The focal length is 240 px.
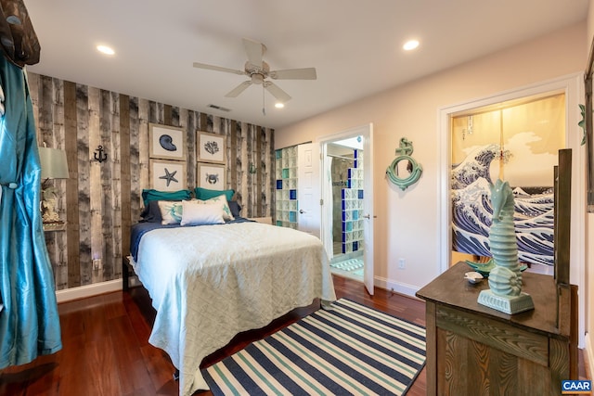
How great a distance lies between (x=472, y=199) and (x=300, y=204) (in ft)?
7.74

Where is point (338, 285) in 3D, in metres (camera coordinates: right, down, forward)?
(0.54, 1.15, 3.17)

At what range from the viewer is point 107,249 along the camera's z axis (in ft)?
9.89

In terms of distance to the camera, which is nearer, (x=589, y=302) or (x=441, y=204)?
(x=589, y=302)

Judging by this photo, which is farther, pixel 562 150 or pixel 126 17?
pixel 126 17

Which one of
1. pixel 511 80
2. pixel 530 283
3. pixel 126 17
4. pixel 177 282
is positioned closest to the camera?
pixel 530 283

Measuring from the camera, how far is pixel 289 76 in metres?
2.03

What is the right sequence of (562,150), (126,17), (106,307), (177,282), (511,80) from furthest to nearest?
(106,307) > (511,80) > (126,17) > (177,282) > (562,150)

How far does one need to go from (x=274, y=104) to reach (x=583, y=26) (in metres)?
2.93

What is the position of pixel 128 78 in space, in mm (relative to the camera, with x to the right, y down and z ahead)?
(-1862, -1323, 2666)

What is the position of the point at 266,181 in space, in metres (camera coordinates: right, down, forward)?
(-0.58, -0.32, 4.66)

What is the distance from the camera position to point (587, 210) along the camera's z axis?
1.72 metres

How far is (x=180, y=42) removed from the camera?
2031 millimetres

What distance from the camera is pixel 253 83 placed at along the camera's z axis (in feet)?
7.14

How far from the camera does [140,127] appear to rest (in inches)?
128

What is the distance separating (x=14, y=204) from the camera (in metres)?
1.49

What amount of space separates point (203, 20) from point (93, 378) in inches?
101

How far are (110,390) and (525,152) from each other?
3842mm

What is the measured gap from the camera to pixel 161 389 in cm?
146

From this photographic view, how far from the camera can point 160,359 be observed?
174cm

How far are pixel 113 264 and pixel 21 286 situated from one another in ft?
5.59

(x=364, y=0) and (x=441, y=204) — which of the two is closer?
(x=364, y=0)

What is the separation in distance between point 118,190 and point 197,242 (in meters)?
1.94
